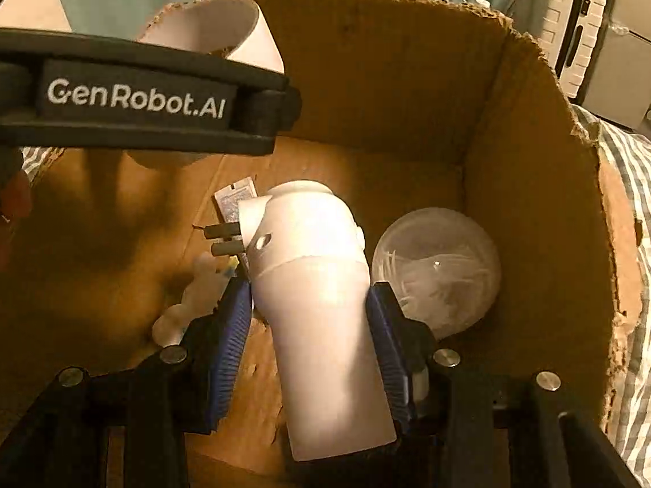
What does the white bottle at (302, 236) measure across?
A: 7.4 cm
B: 2.9 cm
C: 4.6 cm
B: 2.9 cm
Which of the two, the cardboard box or the white bottle at (302, 236), is further from the camera?
A: the white bottle
B: the cardboard box
B: the cardboard box
What's the spatial distance between the white bottle at (302, 236) and the cardboard box at (429, 104)?
A: 33.6 cm
B: 18.8 cm
B: 18.8 cm
